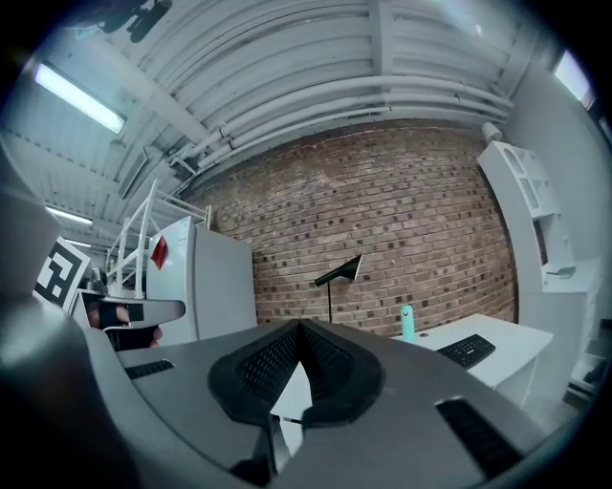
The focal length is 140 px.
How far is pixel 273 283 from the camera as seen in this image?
3.378 ft

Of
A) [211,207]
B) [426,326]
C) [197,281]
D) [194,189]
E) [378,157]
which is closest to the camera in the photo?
[197,281]

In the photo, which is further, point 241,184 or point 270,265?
point 241,184

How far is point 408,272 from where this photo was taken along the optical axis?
0.802 metres

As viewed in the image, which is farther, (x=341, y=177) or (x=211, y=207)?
(x=211, y=207)

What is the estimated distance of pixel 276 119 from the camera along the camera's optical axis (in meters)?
0.998

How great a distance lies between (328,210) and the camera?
1024 millimetres

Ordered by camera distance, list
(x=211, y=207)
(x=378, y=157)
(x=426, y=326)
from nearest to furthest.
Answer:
(x=426, y=326) → (x=378, y=157) → (x=211, y=207)

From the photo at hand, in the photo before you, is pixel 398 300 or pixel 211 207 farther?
pixel 211 207

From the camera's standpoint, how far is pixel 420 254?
2.622 ft

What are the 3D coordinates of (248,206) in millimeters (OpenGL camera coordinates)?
(-511, 350, -1229)

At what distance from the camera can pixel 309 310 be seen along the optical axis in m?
0.926

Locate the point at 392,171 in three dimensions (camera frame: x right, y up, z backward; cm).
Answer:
(67.3, 57.2, -94.5)

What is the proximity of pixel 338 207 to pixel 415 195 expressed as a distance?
1.901 feet

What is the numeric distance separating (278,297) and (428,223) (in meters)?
1.179

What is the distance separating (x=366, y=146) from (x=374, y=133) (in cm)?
20.4

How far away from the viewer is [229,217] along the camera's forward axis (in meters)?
1.268

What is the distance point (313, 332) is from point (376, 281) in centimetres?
89.8

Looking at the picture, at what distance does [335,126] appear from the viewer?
1167 millimetres

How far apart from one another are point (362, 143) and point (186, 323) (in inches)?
66.18

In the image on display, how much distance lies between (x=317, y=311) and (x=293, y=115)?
5.097 feet

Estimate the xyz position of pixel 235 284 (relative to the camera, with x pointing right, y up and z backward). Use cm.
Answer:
(-42.5, -23.7, -82.5)

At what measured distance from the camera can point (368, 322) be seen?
81.1cm
